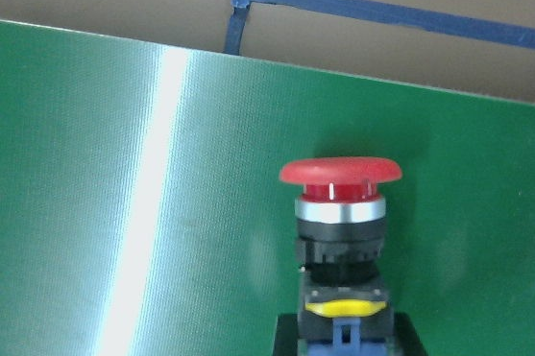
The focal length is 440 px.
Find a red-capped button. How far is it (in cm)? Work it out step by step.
Position in the image: (329, 178)
Edge pixels: (282, 181), (400, 178)
Apparent span = sqrt((400 - 282)^2 + (181 - 178)^2) = 118 px
Real span ≈ 4.0 cm
Distance = focal length * real span / apparent span = 440 * 4.0 / 118 = 14.9 cm
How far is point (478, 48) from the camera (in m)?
0.224
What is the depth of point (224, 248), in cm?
17.1
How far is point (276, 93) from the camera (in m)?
0.165
